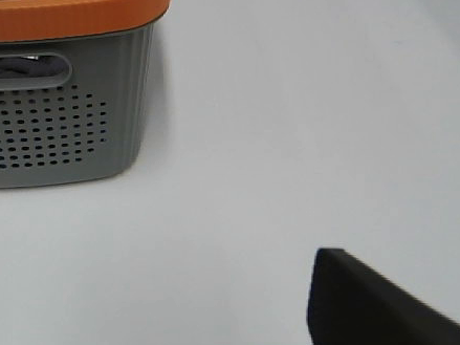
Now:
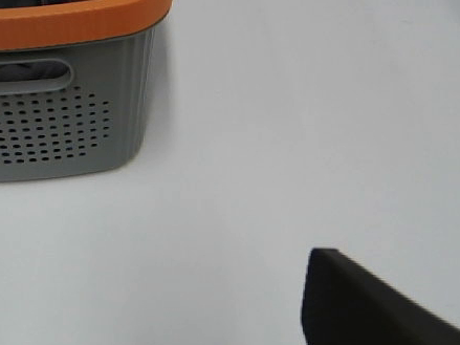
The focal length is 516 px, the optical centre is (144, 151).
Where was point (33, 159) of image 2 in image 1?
[28, 164]
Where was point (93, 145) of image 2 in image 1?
[90, 150]
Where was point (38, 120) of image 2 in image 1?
[34, 120]
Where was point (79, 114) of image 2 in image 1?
[76, 116]
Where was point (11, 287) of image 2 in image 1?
[3, 294]
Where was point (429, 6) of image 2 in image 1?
[420, 27]
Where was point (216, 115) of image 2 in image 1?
[213, 127]
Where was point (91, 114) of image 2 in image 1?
[88, 116]
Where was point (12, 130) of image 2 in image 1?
[8, 131]
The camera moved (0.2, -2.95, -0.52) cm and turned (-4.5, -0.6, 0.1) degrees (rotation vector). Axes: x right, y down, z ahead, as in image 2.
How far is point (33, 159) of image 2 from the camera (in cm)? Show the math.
In image 1: (28, 164)
Lens distortion: small
With the camera's turn undone = (28, 164) rotated by (4.5, 0.6, -0.1) degrees = (34, 124)
Parallax in y = 124 - 159 = -35 px
Pixels from centre = 124 - 151 = -27 px
Depth = (focal length * move down - pixels from centre * move ahead) / parallax = (516 * (-2.95) - (-27) * (-0.52)) / (-35) = (-1522.2 - 14.04) / (-35) = -1536.24 / (-35) = 43.9 cm
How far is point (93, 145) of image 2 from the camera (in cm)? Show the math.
In image 1: (90, 150)
Lens distortion: small
With the camera's turn undone = (90, 150) rotated by (4.5, 0.6, -0.1) degrees = (95, 109)
Parallax in y = 109 - 145 = -36 px
Pixels from centre = 109 - 151 = -42 px
Depth = (focal length * move down - pixels from centre * move ahead) / parallax = (516 * (-2.95) - (-42) * (-0.52)) / (-36) = (-1522.2 - 21.84) / (-36) = -1544.04 / (-36) = 42.9 cm
